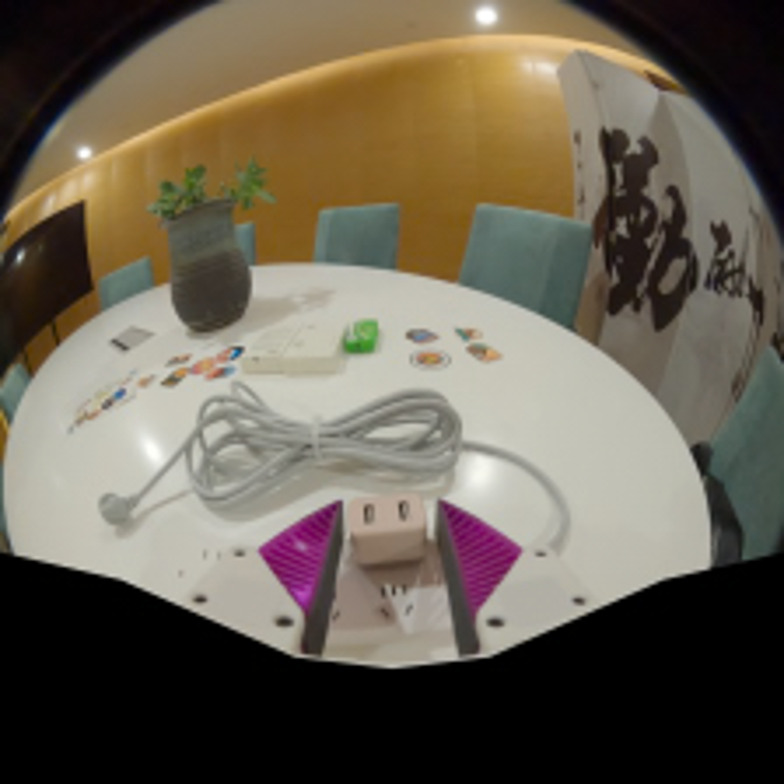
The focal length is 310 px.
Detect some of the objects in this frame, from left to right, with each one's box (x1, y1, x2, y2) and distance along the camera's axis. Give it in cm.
- coiled gray cable: [98, 382, 570, 546]; 29.4 cm
- green plant: [147, 158, 276, 220]; 48.1 cm
- gray vase: [164, 200, 252, 332]; 50.8 cm
- round colorful sticker: [189, 357, 217, 374]; 45.7 cm
- teal chair: [234, 220, 256, 266]; 139.1 cm
- white power strip: [242, 322, 343, 374]; 42.1 cm
- teal chair: [315, 203, 399, 270]; 134.5 cm
- green packet: [343, 318, 378, 354]; 45.4 cm
- round colorful sticker: [410, 350, 452, 371]; 43.5 cm
- teal chair: [458, 203, 592, 329]; 86.6 cm

